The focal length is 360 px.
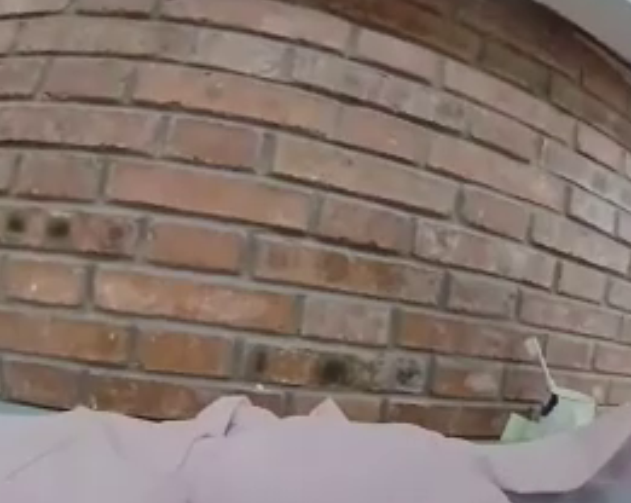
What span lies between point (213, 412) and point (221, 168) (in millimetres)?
270

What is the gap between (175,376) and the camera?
0.41 m

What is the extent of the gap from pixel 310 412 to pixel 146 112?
0.40m

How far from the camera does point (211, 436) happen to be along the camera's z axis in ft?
1.12

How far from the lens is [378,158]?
456 millimetres

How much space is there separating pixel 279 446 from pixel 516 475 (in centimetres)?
23.7

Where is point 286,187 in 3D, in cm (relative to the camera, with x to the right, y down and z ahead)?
(-3.4, -7.4, 44.2)

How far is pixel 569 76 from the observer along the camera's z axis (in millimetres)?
499

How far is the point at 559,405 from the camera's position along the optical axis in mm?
374

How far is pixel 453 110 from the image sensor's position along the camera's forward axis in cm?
47.2

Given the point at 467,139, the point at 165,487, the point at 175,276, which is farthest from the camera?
the point at 467,139

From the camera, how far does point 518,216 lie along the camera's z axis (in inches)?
18.51

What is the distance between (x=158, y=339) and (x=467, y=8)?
0.60 m

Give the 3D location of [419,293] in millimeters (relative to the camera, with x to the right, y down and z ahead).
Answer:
(129, 51, 447)

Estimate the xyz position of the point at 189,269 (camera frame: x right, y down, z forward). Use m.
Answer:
(-0.142, 0.017, 0.425)

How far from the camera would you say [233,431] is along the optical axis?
353mm

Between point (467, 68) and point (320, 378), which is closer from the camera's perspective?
point (320, 378)

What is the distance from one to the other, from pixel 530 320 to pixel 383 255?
0.24 meters

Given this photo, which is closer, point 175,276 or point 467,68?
point 175,276

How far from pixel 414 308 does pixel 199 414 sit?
28.6 cm

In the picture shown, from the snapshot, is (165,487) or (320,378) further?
(320,378)

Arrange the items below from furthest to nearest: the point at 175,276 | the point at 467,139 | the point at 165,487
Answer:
the point at 467,139 > the point at 175,276 > the point at 165,487

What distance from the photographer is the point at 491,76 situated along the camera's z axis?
18.99 inches
